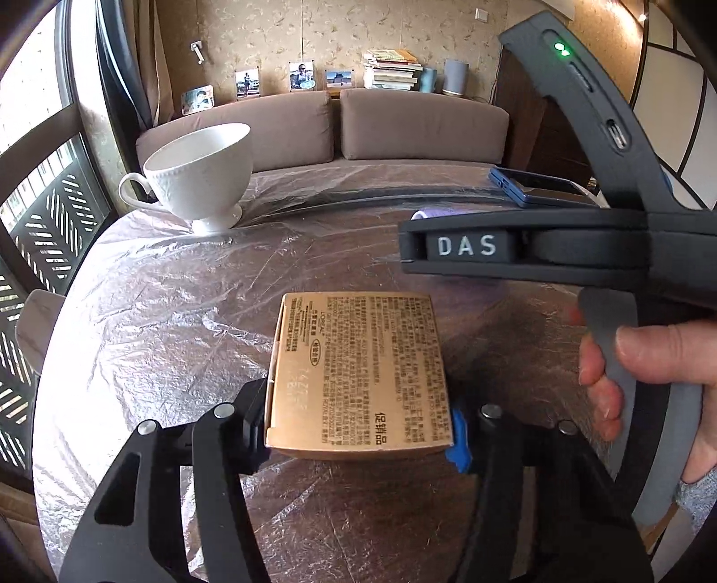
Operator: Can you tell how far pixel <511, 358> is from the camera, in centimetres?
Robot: 13.3 cm
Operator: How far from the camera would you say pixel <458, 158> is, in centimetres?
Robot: 125.9 cm
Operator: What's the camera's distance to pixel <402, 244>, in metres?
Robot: 0.102 m
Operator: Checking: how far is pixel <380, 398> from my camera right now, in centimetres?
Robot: 7.9 cm
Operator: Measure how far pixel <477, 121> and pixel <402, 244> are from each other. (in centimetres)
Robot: 146.0 cm
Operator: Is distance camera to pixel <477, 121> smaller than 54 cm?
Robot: No
